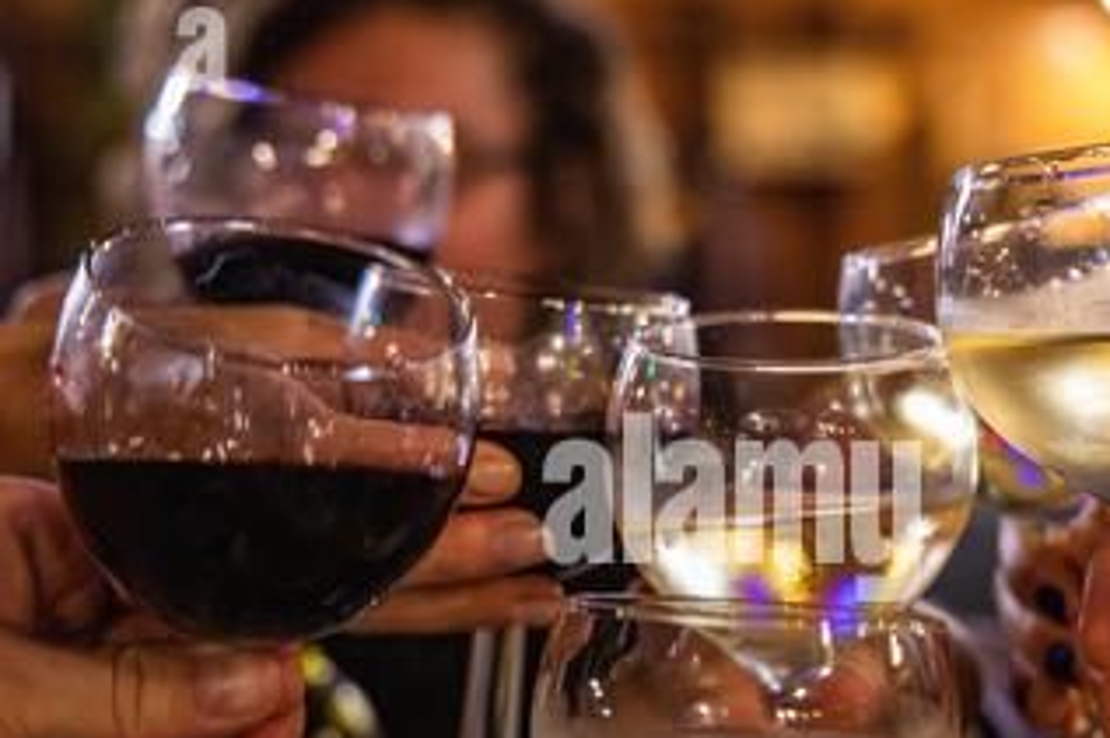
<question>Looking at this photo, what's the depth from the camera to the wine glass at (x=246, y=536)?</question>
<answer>Around 492 mm.</answer>
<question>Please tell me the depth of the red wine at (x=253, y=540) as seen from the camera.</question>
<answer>Close to 493 mm.</answer>
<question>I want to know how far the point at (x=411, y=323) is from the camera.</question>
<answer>526 mm, roughly.</answer>
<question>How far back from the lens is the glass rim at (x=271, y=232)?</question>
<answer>The glass rim at (x=271, y=232) sits about 533 mm away.</answer>
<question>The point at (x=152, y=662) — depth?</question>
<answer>Approximately 515 mm.</answer>
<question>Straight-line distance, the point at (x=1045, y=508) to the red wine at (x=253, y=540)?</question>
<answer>241 mm or so.</answer>
